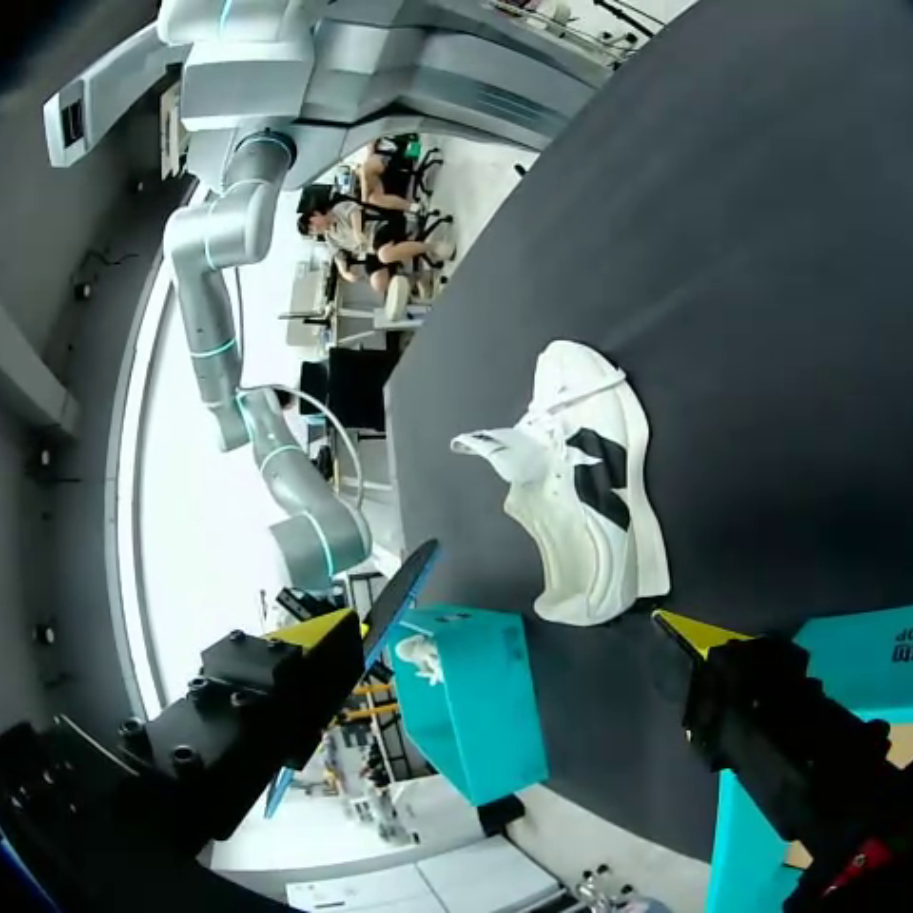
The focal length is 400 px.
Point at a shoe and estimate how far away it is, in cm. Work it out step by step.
Position in the image: (571, 461)
Endpoints: (532, 400), (635, 599)
Size in pixels = √((635 − 532)² + (599 − 400)²) = 224 px
True size ≈ 20.9 cm
Depth = focal length × true size / size in pixels = 400 × 20.9 / 224 = 37.3 cm
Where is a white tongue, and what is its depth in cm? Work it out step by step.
Position in the image: (512, 451)
Endpoints: (470, 431), (545, 473)
Size in pixels = √((545 − 470)² + (473 − 431)²) = 86 px
True size ≈ 7.1 cm
Depth = focal length × true size / size in pixels = 400 × 7.1 / 86 = 33.0 cm
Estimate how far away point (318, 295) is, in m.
3.325
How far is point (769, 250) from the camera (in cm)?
23.7
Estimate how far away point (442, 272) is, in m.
2.850
